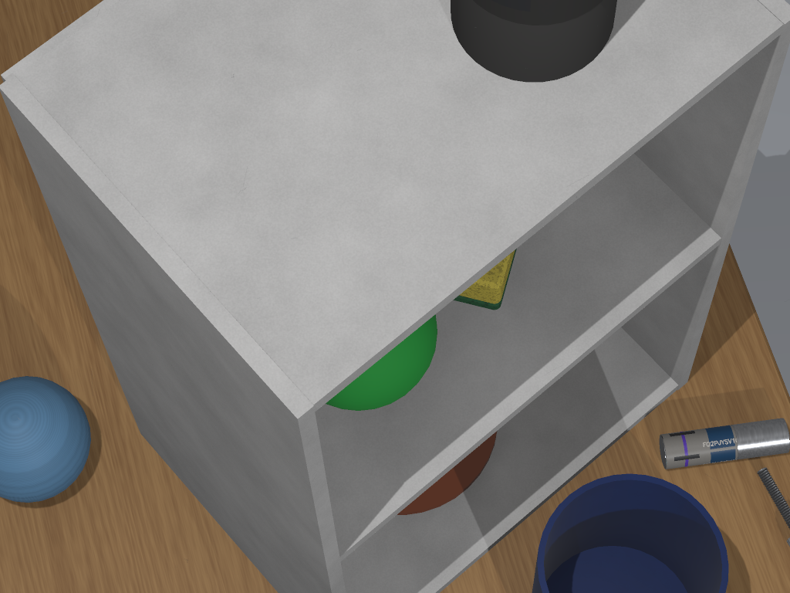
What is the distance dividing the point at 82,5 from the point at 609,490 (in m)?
0.444

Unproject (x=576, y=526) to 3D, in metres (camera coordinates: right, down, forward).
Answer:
(0.089, 0.112, 1.007)

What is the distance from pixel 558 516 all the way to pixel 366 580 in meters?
0.140

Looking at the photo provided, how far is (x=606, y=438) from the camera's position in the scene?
1078 mm

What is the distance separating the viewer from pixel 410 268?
0.714 meters

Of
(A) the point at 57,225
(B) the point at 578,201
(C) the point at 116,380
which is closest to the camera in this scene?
(A) the point at 57,225

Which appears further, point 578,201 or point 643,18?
point 578,201

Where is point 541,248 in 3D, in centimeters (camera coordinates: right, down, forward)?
(6.5, -2.1, 91.9)

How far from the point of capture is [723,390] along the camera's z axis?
109.5cm

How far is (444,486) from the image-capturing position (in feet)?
3.497

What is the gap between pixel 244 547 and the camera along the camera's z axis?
104.7cm

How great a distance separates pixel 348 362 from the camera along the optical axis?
0.701 meters

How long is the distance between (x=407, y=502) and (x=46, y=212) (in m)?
0.359

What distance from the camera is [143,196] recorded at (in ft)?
2.387

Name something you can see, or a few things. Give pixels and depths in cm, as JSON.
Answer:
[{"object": "battery", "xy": [724, 443], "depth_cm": 106.4}]

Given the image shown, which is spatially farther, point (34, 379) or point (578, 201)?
point (34, 379)

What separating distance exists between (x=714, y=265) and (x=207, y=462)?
24.9cm

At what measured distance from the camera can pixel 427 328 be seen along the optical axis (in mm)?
853
